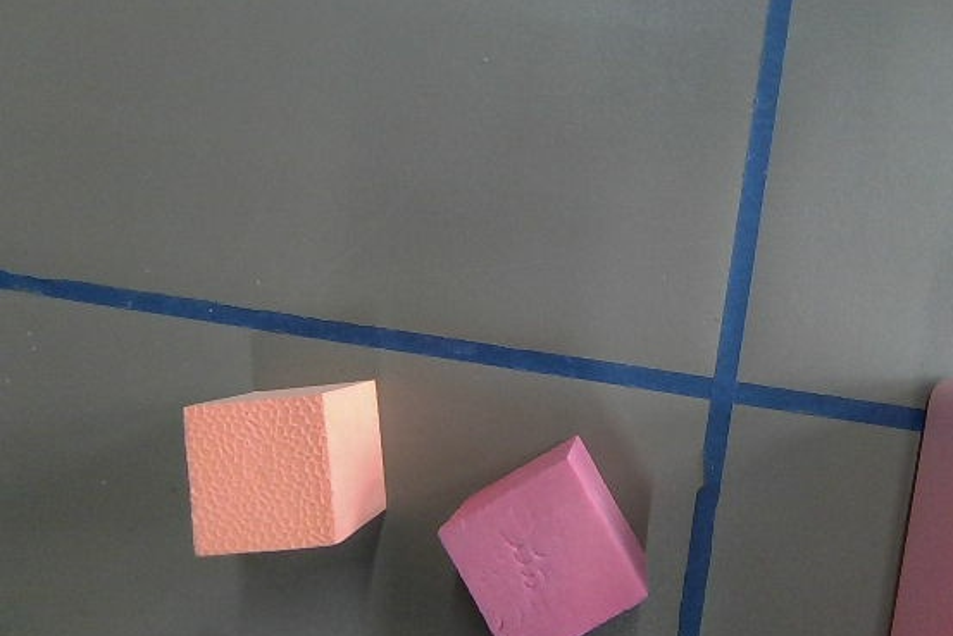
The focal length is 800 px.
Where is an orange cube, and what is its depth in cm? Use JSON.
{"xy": [286, 466], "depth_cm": 31.7}
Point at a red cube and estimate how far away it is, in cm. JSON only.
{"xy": [543, 550], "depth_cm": 30.8}
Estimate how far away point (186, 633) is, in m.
0.38
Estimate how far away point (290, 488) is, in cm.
31.6
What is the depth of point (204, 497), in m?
0.32
